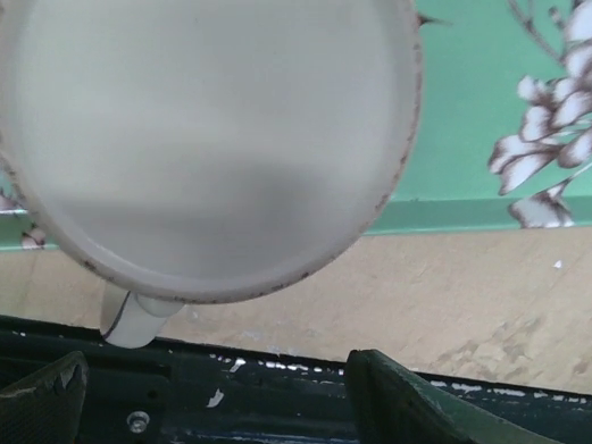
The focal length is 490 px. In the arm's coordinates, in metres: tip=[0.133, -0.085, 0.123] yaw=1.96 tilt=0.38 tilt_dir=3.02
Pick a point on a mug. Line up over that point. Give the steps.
Mug: at (203, 124)
Spot straight below the gripper: (193, 220)
Error right in the image ≈ -0.006 m (measured in the arm's xy plane; from this camera angle, the point appears right of the landing spot)
Error up in the image ≈ 0.070 m
Image right, in the arm's axes = (cos(yaw), sin(yaw)) = (cos(1.96), sin(1.96)) = (-0.379, 0.925)
Image up, in the arm's axes = (-sin(yaw), cos(yaw)) = (-0.925, -0.379)
Move = error right × image right + error up × image up = -0.006 × (-0.379, 0.925) + 0.070 × (-0.925, -0.379) = (-0.062, -0.032) m
Target = tip + move = (0.133, -0.085) + (-0.062, -0.032) = (0.071, -0.117) m
Distance to move = √((-0.062)² + (-0.032)²) = 0.070 m
Lined up to begin with (within 0.02 m)? 0.070 ≥ 0.02, so no
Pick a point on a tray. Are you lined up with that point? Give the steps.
Tray: at (572, 139)
Spot straight below the gripper: (193, 220)
Error right in the image ≈ 0.201 m
Error up in the image ≈ 0.037 m
Image right, in the arm's axes = (cos(yaw), sin(yaw)) = (cos(1.96), sin(1.96)) = (-0.379, 0.925)
Image up, in the arm's axes = (-sin(yaw), cos(yaw)) = (-0.925, -0.379)
Move = error right × image right + error up × image up = 0.201 × (-0.379, 0.925) + 0.037 × (-0.925, -0.379) = (-0.110, 0.172) m
Target = tip + move = (0.133, -0.085) + (-0.110, 0.172) = (0.023, 0.087) m
Distance to move = √((-0.110)² + 0.172²) = 0.204 m
Lined up (within 0.02 m)? 0.204 ≥ 0.02, so no
